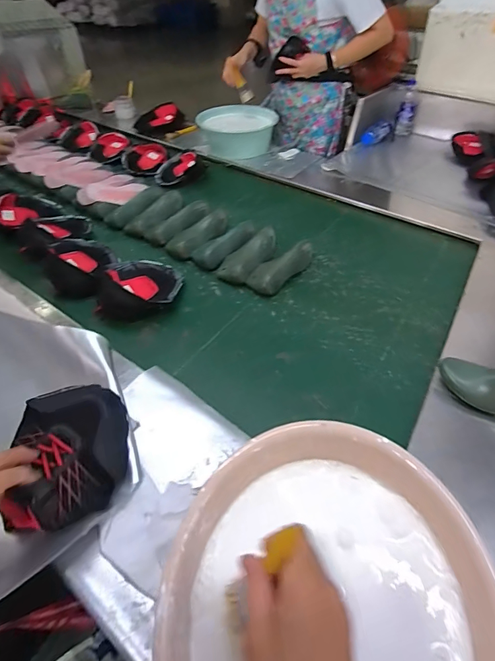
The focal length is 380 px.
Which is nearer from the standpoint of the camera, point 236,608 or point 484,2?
point 236,608

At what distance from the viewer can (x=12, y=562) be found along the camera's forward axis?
1.747 feet

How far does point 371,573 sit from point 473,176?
123.1 cm

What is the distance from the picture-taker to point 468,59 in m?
1.20

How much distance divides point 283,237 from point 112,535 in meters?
0.77

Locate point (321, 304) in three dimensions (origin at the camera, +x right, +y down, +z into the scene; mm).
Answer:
(173, -72, 861)

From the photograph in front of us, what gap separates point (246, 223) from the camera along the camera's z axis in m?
0.97

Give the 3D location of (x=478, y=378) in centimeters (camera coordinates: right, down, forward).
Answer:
(39.2, 7.0, 64.0)

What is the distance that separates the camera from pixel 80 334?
2.173ft

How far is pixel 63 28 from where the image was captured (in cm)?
161.1

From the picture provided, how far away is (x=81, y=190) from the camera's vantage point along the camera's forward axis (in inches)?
44.86

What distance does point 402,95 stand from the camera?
4.540 ft

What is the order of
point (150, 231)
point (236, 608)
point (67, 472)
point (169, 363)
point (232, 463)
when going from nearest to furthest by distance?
point (236, 608) < point (232, 463) < point (67, 472) < point (169, 363) < point (150, 231)

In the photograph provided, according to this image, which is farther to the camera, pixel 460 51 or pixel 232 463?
pixel 460 51

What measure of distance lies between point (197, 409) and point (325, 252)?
0.55m

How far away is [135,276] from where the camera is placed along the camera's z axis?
881 millimetres

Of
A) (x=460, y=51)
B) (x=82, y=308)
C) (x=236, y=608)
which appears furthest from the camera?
(x=460, y=51)

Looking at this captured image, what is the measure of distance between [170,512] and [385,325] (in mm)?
521

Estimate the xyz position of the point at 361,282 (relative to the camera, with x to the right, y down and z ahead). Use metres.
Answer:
(0.284, -0.128, 0.901)

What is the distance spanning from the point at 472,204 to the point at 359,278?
0.55 metres

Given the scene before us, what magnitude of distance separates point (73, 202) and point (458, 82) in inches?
61.08

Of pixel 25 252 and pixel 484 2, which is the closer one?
pixel 25 252

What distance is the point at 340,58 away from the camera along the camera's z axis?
1.10 m
